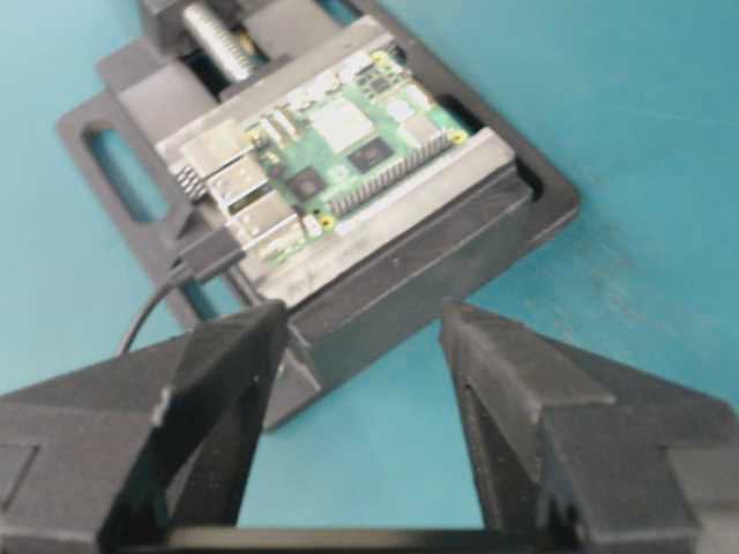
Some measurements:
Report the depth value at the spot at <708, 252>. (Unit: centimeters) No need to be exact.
about 30 centimeters
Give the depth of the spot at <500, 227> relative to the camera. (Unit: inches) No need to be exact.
about 11 inches
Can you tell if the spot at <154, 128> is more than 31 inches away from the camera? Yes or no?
no
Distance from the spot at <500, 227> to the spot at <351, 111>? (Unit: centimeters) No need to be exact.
about 7 centimeters
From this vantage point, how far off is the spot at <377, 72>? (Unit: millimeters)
about 293 millimeters
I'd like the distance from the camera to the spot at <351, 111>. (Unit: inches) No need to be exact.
about 11 inches
